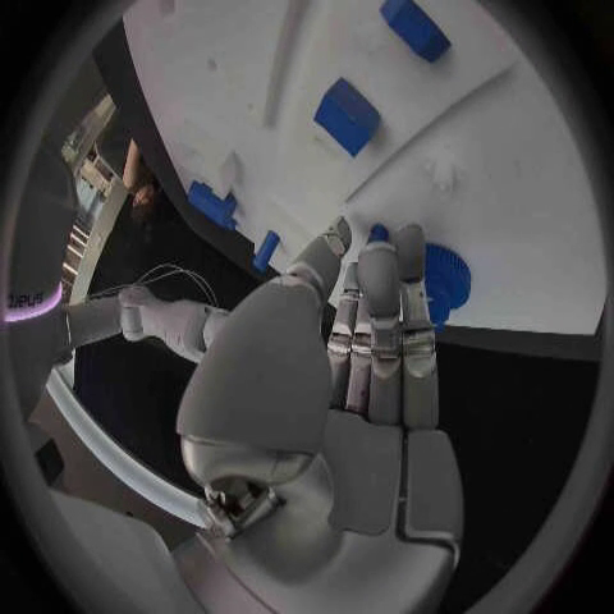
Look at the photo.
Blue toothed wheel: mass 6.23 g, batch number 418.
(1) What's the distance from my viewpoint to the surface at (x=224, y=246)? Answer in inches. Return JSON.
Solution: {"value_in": 18.1}
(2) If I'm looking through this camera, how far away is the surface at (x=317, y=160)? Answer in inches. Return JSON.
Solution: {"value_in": 3.5}
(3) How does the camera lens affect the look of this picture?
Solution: The view is a wide, curved fisheye-style circle with dark corners.
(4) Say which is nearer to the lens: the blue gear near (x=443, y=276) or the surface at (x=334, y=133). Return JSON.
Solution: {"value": "surface at (x=334, y=133)"}
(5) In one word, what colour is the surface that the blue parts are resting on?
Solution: White
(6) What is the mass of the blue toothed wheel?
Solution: The blue toothed wheel has a mass of 6.23 g.
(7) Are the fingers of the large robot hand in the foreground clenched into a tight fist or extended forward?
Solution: The fingers are extended forward rather than clenched into a tight fist.
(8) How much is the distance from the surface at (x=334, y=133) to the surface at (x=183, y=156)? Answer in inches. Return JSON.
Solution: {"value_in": 6.9}
